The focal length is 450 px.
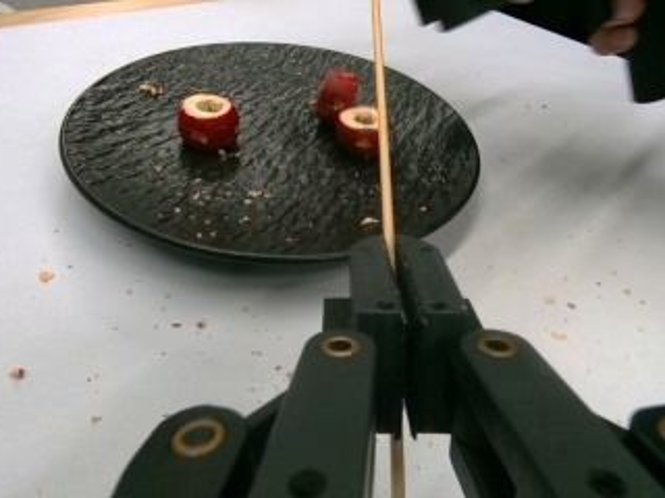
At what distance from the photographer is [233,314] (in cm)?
17.4

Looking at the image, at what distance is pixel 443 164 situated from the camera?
0.234 m

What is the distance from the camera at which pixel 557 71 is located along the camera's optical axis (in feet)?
1.309

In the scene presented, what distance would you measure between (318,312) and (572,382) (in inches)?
3.93

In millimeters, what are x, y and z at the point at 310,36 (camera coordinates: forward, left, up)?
(391, 19, 185)

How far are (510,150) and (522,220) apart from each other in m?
0.072

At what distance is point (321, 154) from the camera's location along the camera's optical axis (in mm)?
245

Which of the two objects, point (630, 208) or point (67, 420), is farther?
point (630, 208)

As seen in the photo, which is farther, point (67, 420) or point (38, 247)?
point (38, 247)

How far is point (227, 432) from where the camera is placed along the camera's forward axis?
0.058 metres

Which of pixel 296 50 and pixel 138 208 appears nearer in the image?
pixel 138 208

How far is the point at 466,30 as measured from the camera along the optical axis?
45.2cm

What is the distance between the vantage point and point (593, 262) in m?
0.218

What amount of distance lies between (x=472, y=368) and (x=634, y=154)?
1.026ft

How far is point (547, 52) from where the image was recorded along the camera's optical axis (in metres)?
0.432

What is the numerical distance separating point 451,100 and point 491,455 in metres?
0.308

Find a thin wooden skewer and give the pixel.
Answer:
(381, 135)

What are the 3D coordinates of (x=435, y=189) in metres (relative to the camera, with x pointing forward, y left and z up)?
(0.216, -0.049, 0.028)
